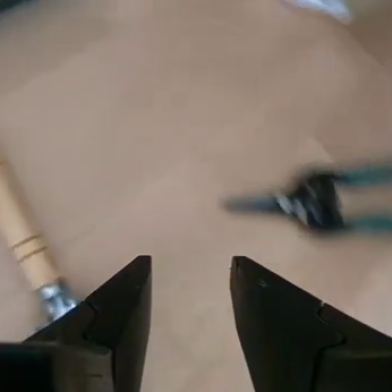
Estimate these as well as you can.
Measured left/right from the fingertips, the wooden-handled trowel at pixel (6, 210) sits 91 mm left.
